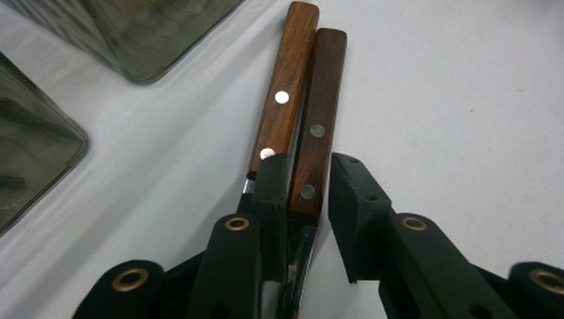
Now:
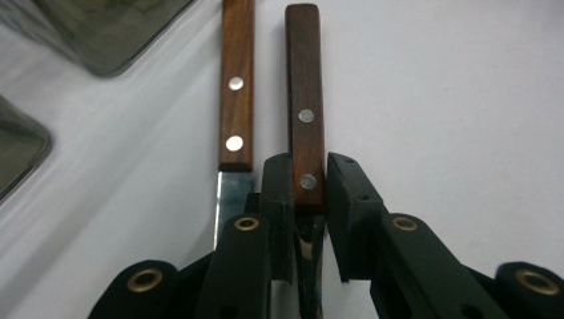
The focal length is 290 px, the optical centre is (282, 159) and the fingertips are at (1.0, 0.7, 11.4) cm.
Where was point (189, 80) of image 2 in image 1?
[222, 91]
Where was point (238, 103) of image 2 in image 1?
[280, 116]
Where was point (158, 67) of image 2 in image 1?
[192, 77]
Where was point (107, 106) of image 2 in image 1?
[141, 112]
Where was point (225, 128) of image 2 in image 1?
[262, 140]
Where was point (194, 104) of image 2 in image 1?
[225, 114]
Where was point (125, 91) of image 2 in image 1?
[159, 98]
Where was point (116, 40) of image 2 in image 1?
[153, 50]
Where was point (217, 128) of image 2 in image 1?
[253, 139]
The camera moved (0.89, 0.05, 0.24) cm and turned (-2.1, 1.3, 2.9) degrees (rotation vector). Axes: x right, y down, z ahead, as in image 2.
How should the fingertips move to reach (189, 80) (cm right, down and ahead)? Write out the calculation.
Same point in image 1: (222, 91)
Lens distortion: small
With the camera's turn undone = (222, 91) rotated by (2.1, -1.3, -2.9) degrees = (211, 83)
Parallax in x = 211 - 189 = 22 px
Pixels from centre = 211 - 282 = -71 px
Depth = (focal length * move right - pixels from centre * move ahead) / parallax = (290 * 0.89 - (-71) * 0.24) / 22 = (258.1 - (-17.04)) / 22 = 275.14 / 22 = 12.5 cm
Right of the camera = (x - centre x) * depth / focal length = (189 - 282) * 12.5 / 290 = -4.0 cm
Down from the camera = (y - centre y) * depth / focal length = (80 - 159) * 12.5 / 290 = -3.4 cm
From the fingertips = (right, down, depth) - fingertips = (-4.0, -3.4, 12.5) - (1.0, 0.7, 11.4) = (-5.0, -4.1, 1.1) cm
If I closed now, would that point be between the fingertips? no
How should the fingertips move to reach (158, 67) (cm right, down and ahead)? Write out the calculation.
Same point in image 1: (192, 77)
Lens distortion: small
With the camera's turn undone = (192, 77) rotated by (2.1, -1.3, -2.9) degrees = (179, 70)
Parallax in x = 179 - 158 = 21 px
Pixels from centre = 179 - 282 = -103 px
Depth = (focal length * move right - pixels from centre * move ahead) / parallax = (290 * 0.89 - (-103) * 0.24) / 21 = (258.1 - (-24.72)) / 21 = 282.82 / 21 = 13.5 cm
Right of the camera = (x - centre x) * depth / focal length = (158 - 282) * 13.5 / 290 = -5.8 cm
Down from the camera = (y - centre y) * depth / focal length = (67 - 159) * 13.5 / 290 = -4.3 cm
From the fingertips = (right, down, depth) - fingertips = (-5.8, -4.3, 13.5) - (1.0, 0.7, 11.4) = (-6.8, -5.0, 2.1) cm
If I closed now, would that point be between the fingertips? no
